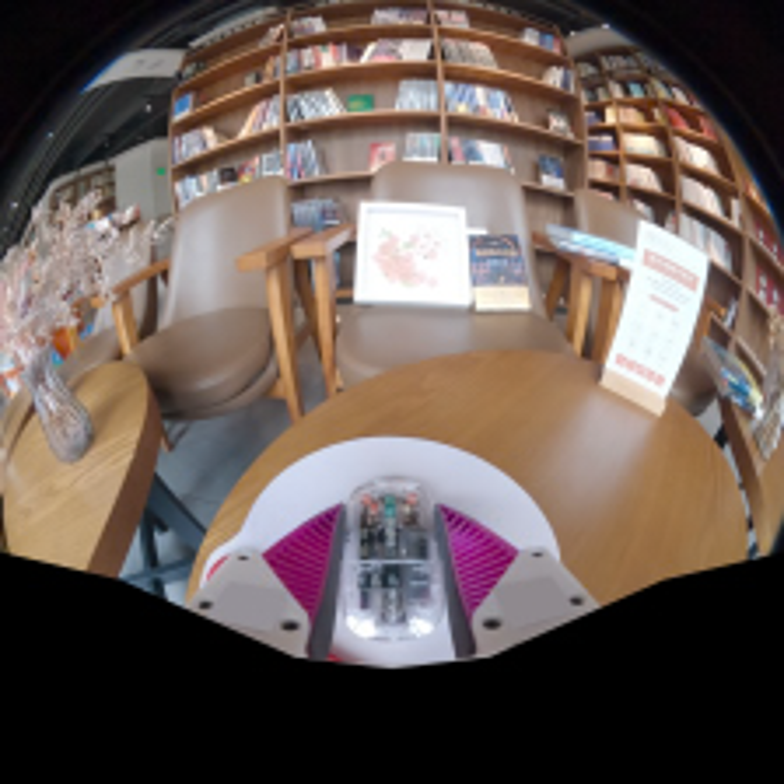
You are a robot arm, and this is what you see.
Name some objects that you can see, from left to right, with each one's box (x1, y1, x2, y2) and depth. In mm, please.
1. brown leather chair: [112, 178, 308, 420], 663 mm
2. white round plate: [200, 438, 560, 665], 241 mm
3. brown leather chair: [336, 161, 574, 385], 618 mm
4. white framed picture: [354, 203, 472, 308], 760 mm
5. dark blue book: [462, 140, 483, 164], 1246 mm
6. dark blue book: [469, 234, 532, 312], 743 mm
7. dark blue book: [539, 154, 564, 189], 1321 mm

